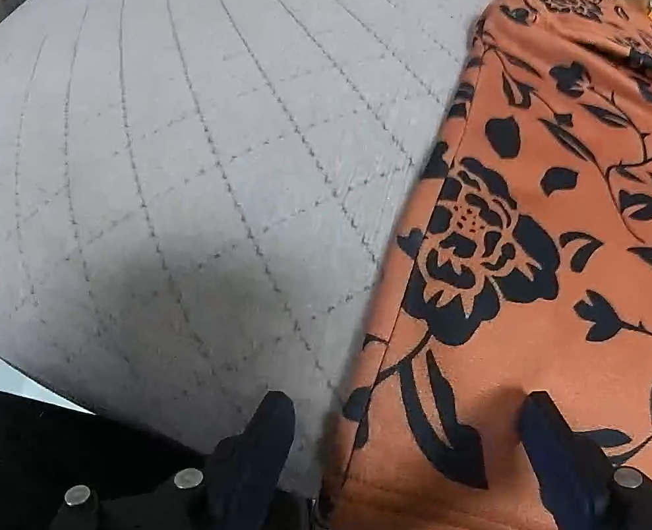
<question>Tell me the distance between the camera and the surface at (147, 249). I need it in m.</question>
<answer>0.139 meters</answer>
<question>Is the surface at (568, 412) farther from the camera than the surface at (454, 99), or is it the other way around?</question>
<answer>The surface at (454, 99)</answer>
<question>Compute the depth of the surface at (355, 129) in camera coordinates. I need it in m.</question>
<answer>0.166 meters</answer>
<question>Check: the surface at (207, 204) nearer than 0.3 meters to camera?</question>
<answer>Yes</answer>
<question>What is the distance between the camera and the surface at (510, 316)? I need it in m.</question>
<answer>0.121 meters</answer>
<question>what is distance of the surface at (264, 164) to the camera
I need it in m.</question>
<answer>0.156 meters</answer>
<question>Please give distance of the surface at (355, 129) from the surface at (510, 316). I need it in m.</question>
<answer>0.100 meters</answer>
<question>what is distance between the surface at (147, 249) and the surface at (454, 99)
I need it in m.</question>
<answer>0.151 meters</answer>
